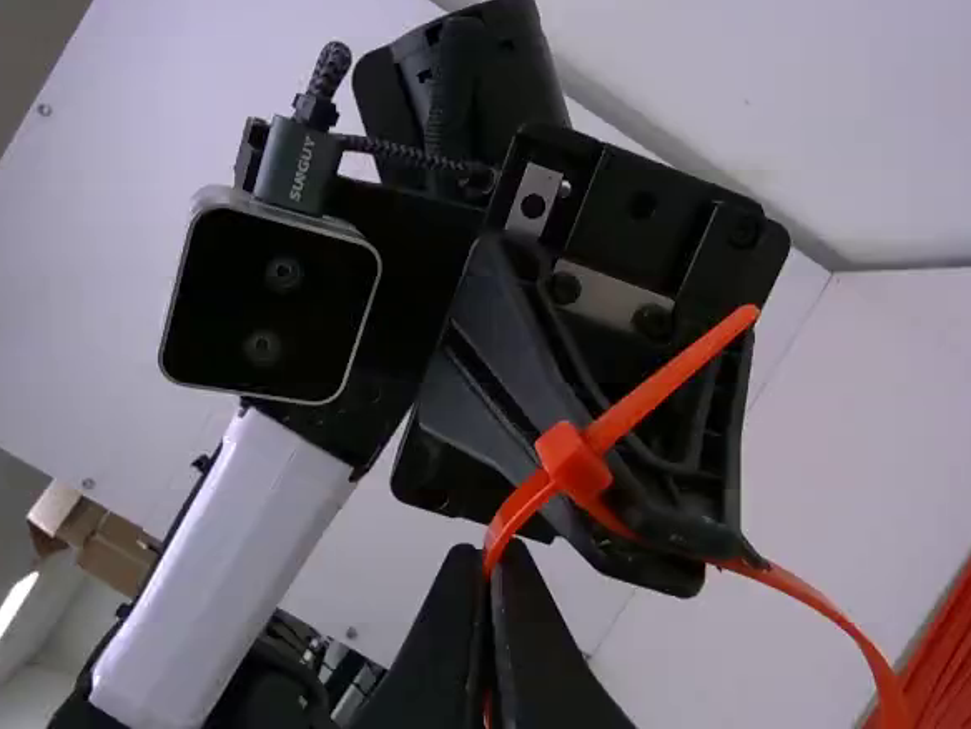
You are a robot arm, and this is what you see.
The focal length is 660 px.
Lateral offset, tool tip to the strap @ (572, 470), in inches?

right by 0.4 inches

